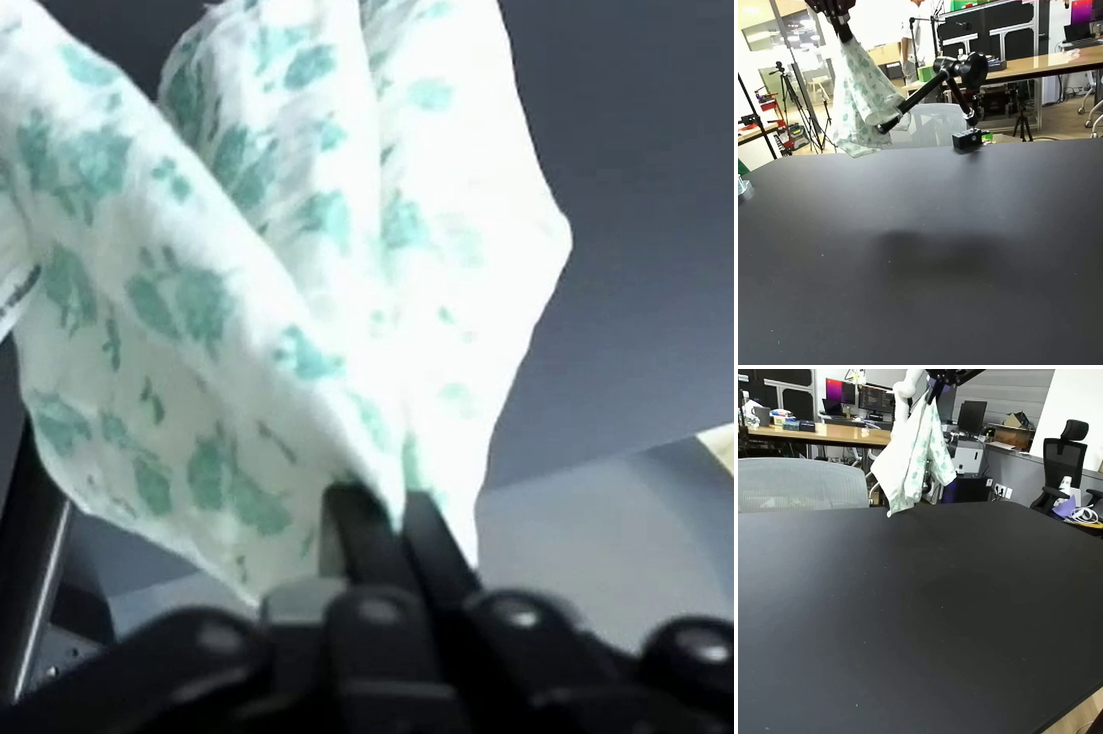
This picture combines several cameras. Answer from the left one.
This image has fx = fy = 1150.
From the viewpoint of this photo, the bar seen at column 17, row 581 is 12 in away.
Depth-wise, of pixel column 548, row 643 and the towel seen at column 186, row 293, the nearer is pixel column 548, row 643.
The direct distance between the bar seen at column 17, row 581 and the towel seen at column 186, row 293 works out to 6 in.
